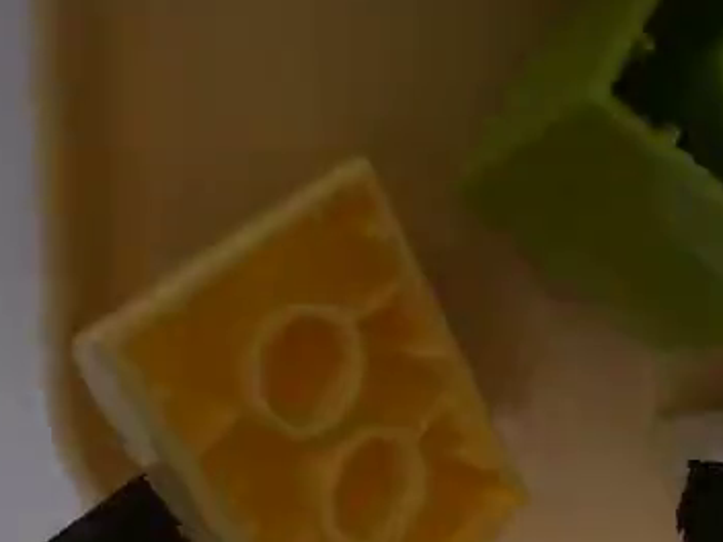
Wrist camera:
Range to the surface at [648, 356]?
10.2cm
Range to the surface at [231, 467]?
7.8cm
Range to the surface at [208, 280]?
7.6cm
Range to the surface at [346, 485]?
8.3cm
Range to the surface at [526, 107]?
8.0cm
